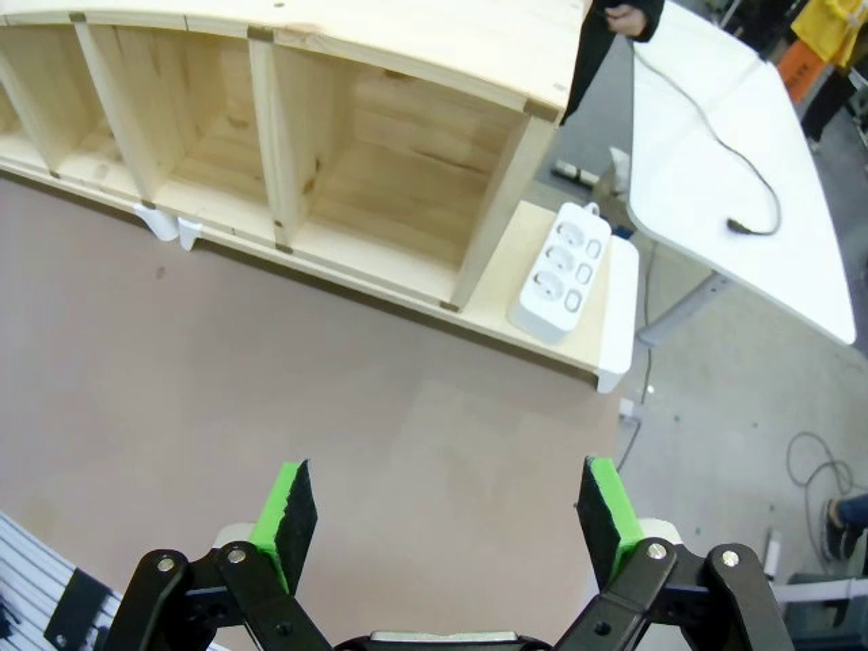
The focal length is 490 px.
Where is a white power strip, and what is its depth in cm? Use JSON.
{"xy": [547, 308], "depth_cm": 50.4}
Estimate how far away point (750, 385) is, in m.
1.752
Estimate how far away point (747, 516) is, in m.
1.516
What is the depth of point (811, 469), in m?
1.649
